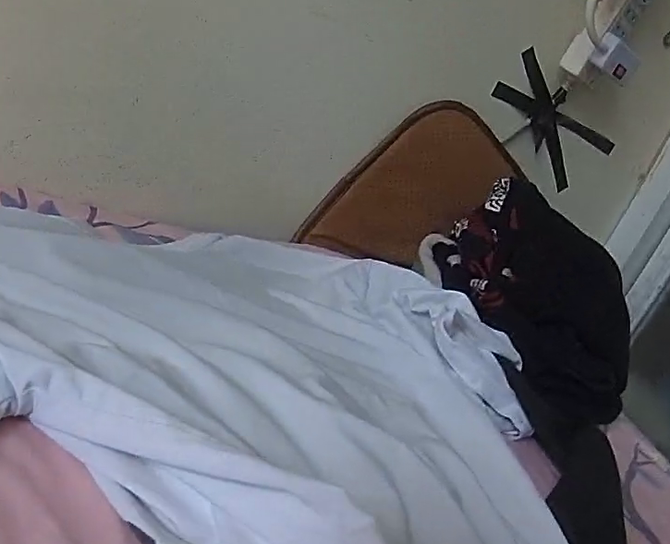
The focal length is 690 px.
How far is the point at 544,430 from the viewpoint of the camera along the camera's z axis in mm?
541

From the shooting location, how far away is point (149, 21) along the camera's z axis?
510mm

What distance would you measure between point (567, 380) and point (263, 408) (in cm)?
34.1

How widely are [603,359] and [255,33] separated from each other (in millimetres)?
420

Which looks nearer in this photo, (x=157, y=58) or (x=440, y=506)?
(x=440, y=506)

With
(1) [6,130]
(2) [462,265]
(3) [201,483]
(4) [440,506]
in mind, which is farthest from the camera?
(2) [462,265]

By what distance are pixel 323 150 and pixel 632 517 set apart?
17.04 inches

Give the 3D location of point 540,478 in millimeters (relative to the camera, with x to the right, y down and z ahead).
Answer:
(165, 153, 508)

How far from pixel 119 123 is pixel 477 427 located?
0.366 m

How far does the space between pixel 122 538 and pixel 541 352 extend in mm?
445

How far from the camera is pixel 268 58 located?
576 millimetres

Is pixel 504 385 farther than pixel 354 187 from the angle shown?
No

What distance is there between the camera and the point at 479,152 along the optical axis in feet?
2.349

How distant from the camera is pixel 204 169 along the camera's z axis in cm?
60.3

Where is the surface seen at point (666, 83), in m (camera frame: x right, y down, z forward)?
(0.447, -0.268, 0.826)

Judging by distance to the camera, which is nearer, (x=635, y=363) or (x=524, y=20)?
(x=524, y=20)

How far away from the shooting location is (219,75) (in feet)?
1.849

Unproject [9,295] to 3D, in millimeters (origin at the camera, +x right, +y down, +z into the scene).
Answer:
(-190, 9, 376)

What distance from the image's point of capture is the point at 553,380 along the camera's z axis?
2.017 ft

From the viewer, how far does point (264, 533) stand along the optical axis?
0.300 m

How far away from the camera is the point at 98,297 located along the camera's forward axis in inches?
16.60

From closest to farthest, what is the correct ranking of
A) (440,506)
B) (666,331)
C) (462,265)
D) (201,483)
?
(201,483) → (440,506) → (462,265) → (666,331)

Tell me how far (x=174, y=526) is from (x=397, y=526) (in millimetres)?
127
